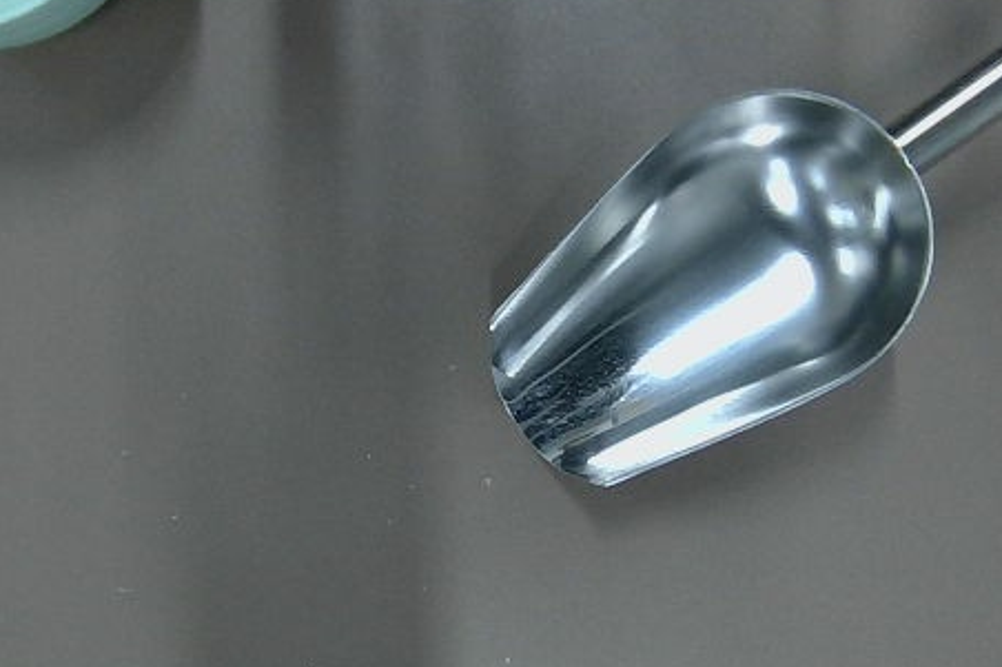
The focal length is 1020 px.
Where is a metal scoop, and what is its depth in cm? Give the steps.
Location: (752, 267)
Endpoints: (790, 91), (910, 316)
Span in the image = √((910 − 790)² + (316 − 91)²) = 255 px
Physical span ≈ 7.8 cm
Distance = focal length × physical span / span in the image = 1020 × 7.8 / 255 = 31.2 cm
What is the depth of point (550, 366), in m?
0.357
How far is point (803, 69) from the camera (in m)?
0.360
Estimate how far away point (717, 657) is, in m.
0.353
